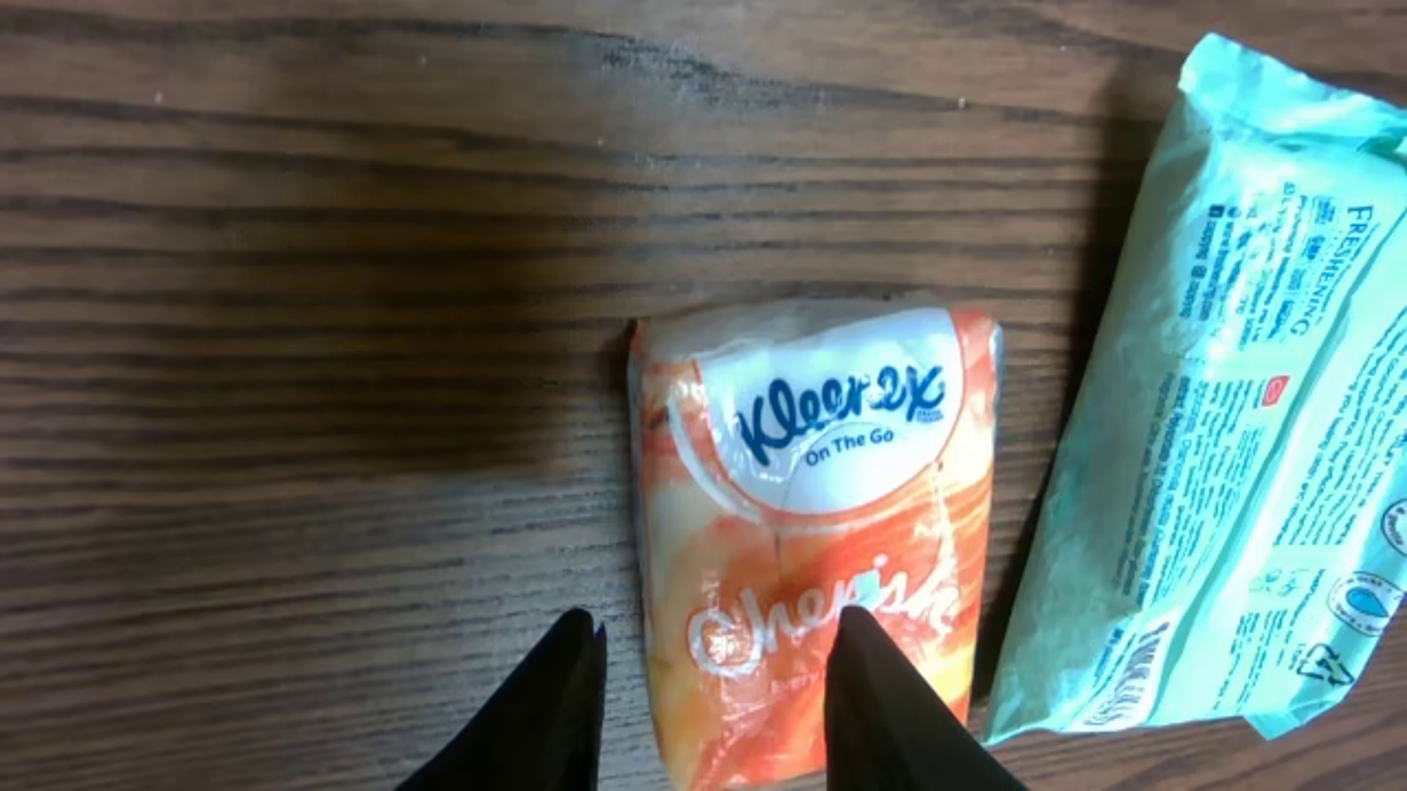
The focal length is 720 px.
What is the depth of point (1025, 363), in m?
0.131
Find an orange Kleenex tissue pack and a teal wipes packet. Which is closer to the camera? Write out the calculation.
Orange Kleenex tissue pack: at (814, 403), depth ≈ 9.5 cm
Teal wipes packet: at (1210, 596), depth ≈ 13.0 cm
Comparison: 9.5 < 13.0
Closer: orange Kleenex tissue pack
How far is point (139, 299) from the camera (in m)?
0.097
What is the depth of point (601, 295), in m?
0.110
